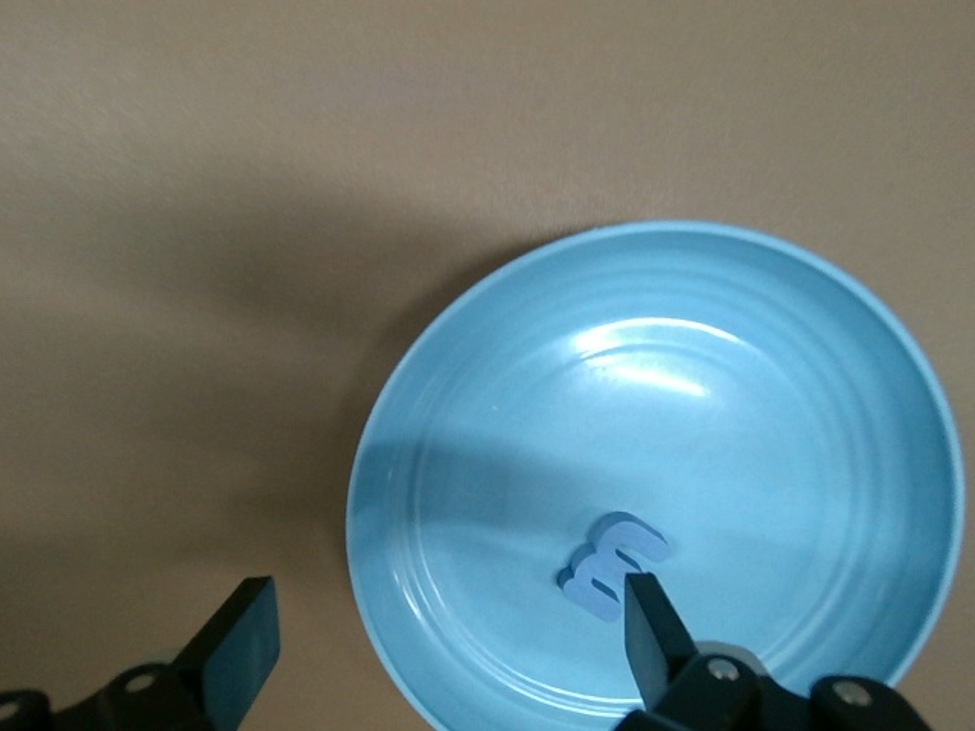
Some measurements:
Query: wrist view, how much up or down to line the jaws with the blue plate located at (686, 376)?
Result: 5.3 cm up
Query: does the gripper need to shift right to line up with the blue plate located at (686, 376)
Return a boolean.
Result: true
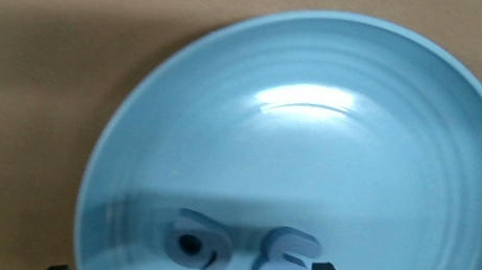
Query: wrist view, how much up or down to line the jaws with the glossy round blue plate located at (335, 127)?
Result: 5.4 cm up
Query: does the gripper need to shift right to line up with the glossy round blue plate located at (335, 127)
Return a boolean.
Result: true
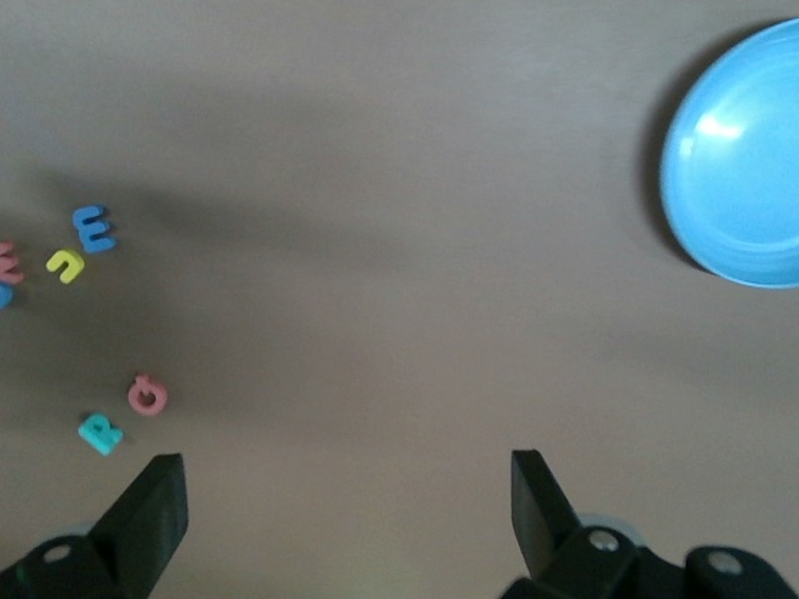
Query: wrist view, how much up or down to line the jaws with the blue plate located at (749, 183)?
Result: 8.6 cm up
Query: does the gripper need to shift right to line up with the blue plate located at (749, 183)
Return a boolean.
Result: true
